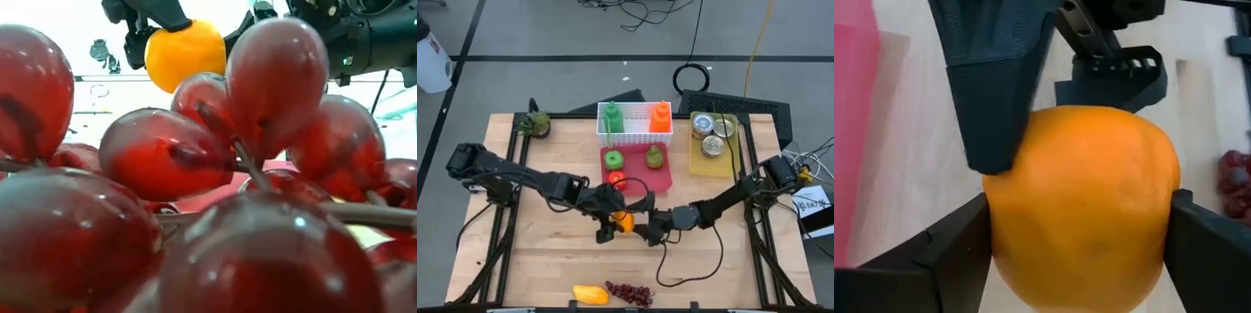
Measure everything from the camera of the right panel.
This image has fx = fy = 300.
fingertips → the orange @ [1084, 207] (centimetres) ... 2.5
